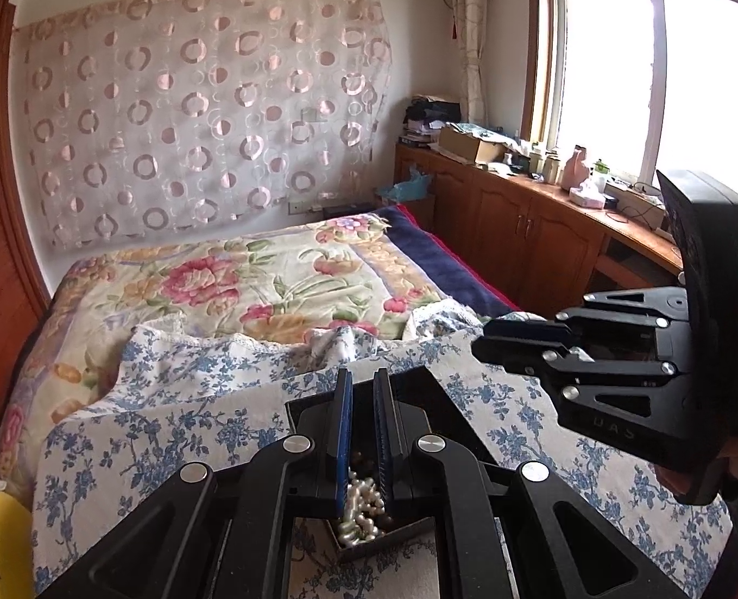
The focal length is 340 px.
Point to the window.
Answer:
(657, 84)

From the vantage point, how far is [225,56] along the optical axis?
4.401 feet

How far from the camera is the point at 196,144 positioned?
5.066 ft

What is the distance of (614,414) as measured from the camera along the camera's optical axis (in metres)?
0.101

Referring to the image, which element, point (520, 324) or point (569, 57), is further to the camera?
point (569, 57)

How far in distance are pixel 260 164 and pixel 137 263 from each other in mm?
1043

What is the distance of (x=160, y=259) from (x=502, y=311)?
1210 millimetres

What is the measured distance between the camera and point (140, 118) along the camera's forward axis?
129.7 cm

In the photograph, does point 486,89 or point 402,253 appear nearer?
point 402,253

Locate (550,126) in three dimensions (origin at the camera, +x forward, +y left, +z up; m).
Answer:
(1.589, -1.090, 1.032)

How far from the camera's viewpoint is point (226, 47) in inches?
51.57

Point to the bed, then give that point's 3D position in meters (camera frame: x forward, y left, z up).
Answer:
(256,280), at (1.030, 0.362, 0.061)

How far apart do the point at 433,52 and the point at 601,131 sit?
1.249 m

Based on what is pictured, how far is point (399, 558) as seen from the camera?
0.643 ft

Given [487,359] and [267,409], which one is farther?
[267,409]

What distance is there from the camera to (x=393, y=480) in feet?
0.219

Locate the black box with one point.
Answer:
[364,470]

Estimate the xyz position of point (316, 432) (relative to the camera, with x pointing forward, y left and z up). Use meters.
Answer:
(0.084, 0.014, -0.036)

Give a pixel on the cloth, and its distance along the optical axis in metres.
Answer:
(158, 432), 0.263 metres

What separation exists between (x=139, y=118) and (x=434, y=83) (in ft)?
6.242

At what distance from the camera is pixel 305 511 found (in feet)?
0.207
